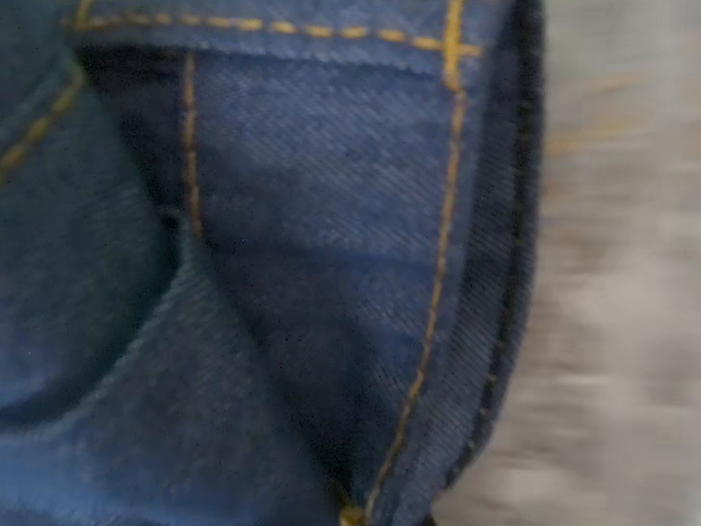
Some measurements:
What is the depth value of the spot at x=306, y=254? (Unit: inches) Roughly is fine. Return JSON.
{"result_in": 3}
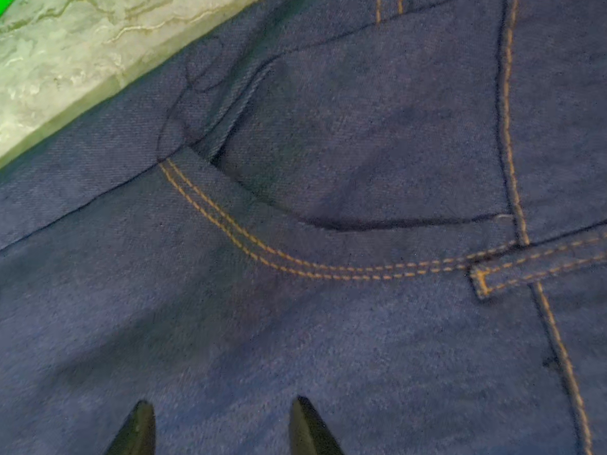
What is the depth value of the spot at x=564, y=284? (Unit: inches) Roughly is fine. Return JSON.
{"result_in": 6}
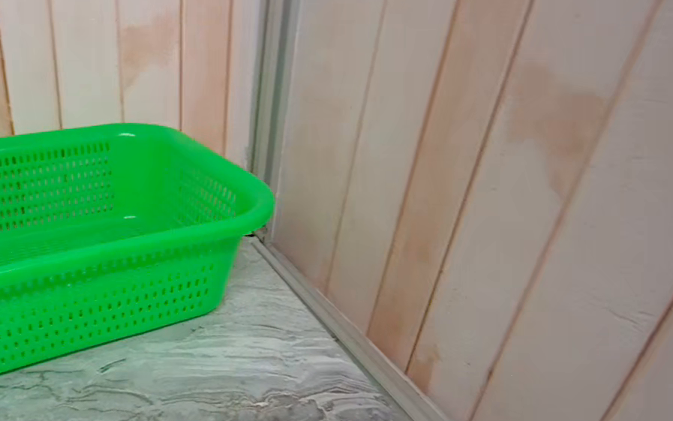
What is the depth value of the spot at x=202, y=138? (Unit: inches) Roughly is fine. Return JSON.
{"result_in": 23}
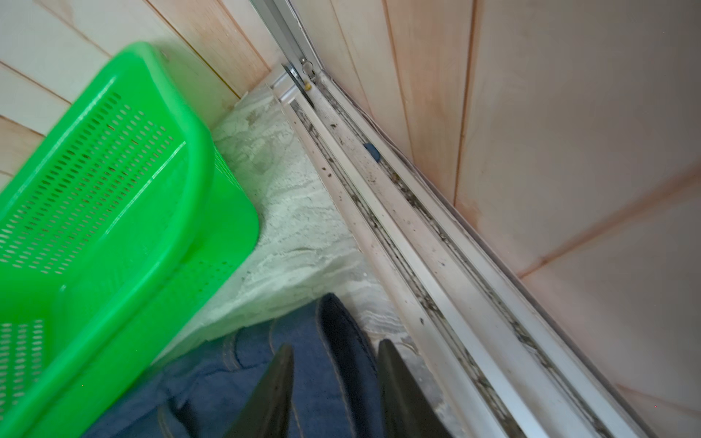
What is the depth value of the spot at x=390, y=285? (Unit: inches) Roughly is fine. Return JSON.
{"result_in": 7}
